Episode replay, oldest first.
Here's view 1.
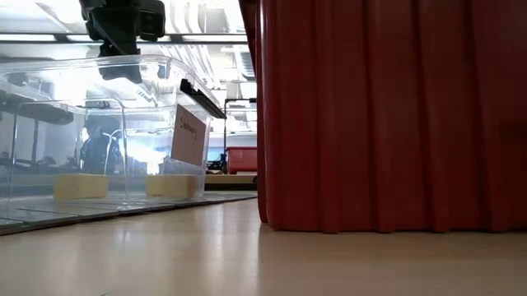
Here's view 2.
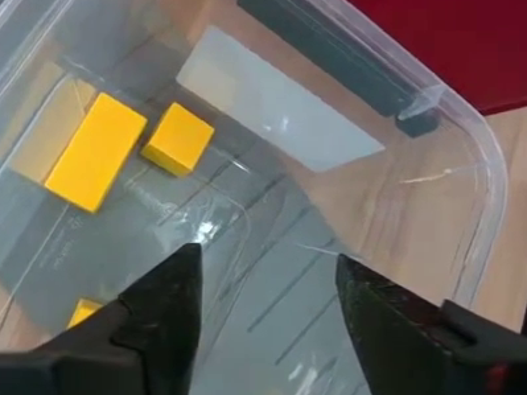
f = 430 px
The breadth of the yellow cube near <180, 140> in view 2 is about 1.2 inches.
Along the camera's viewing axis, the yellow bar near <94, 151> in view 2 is 9.1 inches out.
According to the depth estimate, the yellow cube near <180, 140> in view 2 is 9.9 inches from the camera.
